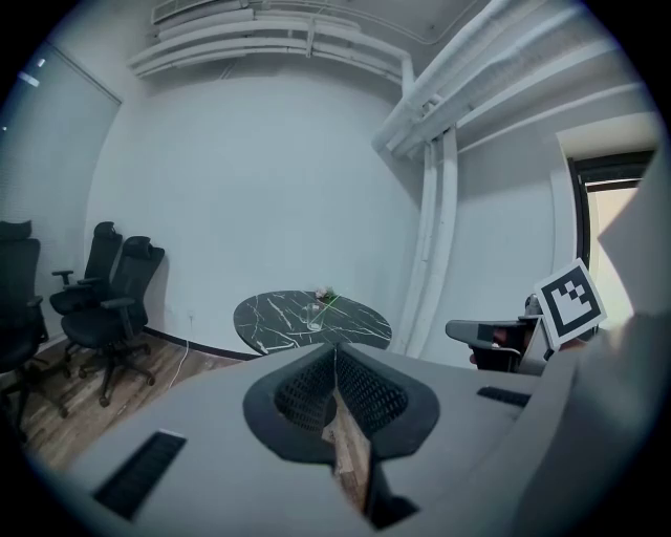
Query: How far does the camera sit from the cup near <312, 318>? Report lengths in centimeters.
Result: 68.5
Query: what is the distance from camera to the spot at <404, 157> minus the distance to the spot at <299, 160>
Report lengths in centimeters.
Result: 17.9
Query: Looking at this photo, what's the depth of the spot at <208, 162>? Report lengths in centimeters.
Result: 97.2
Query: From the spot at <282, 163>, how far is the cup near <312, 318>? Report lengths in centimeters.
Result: 119.5
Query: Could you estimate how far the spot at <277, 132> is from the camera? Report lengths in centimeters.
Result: 105.6
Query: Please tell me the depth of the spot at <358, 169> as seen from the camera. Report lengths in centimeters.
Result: 123.6
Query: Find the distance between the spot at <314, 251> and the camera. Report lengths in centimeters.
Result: 125.1
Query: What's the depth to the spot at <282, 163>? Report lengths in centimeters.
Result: 110.7
